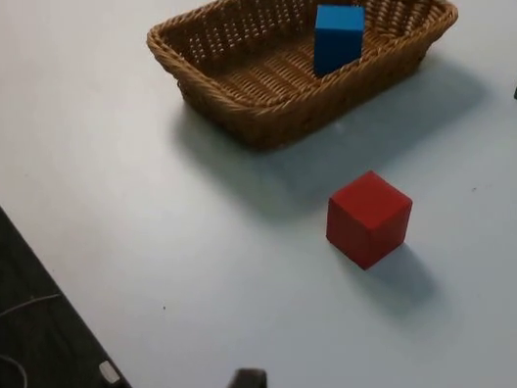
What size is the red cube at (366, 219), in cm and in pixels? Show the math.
Actual span ≈ 7.0 cm
Edge pixels: (340, 251), (393, 187)
Apparent span = sqrt((393 - 340)^2 + (251 - 187)^2) = 83 px
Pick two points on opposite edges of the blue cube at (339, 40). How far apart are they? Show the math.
Actual span ≈ 5.0 cm
Edge pixels: (314, 39), (362, 41)
Apparent span = sqrt((362 - 314)^2 + (41 - 39)^2) = 48 px
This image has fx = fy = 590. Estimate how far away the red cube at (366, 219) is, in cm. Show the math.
Depth = focal length * actual span / apparent span = 590 * 7.0 / 83 = 49.8 cm
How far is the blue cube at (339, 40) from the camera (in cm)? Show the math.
Depth = focal length * actual span / apparent span = 590 * 5.0 / 48 = 61.5 cm
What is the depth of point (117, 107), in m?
0.643
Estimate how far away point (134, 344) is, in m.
0.454
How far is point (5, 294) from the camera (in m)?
1.516
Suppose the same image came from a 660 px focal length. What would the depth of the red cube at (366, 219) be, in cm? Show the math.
Depth = focal length * actual span / apparent span = 660 * 7.0 / 83 = 55.7 cm
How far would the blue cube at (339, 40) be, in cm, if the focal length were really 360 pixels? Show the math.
Depth = focal length * actual span / apparent span = 360 * 5.0 / 48 = 37.5 cm
